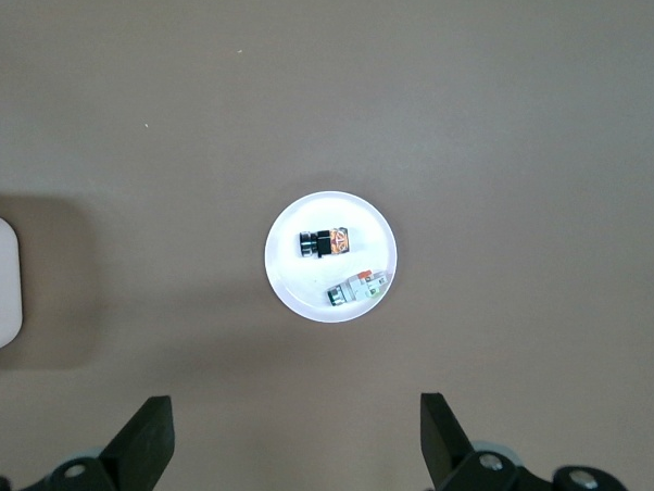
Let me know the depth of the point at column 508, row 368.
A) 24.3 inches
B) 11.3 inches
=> A) 24.3 inches
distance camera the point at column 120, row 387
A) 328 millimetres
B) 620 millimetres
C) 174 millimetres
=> B) 620 millimetres
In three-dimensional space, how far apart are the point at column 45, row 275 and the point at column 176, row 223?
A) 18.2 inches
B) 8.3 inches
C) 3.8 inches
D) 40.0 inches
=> B) 8.3 inches
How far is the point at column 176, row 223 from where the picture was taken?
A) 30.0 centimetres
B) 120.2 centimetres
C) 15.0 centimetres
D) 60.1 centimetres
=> D) 60.1 centimetres
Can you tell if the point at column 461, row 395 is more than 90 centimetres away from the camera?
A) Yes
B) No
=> B) No
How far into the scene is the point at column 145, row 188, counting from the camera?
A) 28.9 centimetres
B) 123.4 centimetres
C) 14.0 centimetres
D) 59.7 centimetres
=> D) 59.7 centimetres
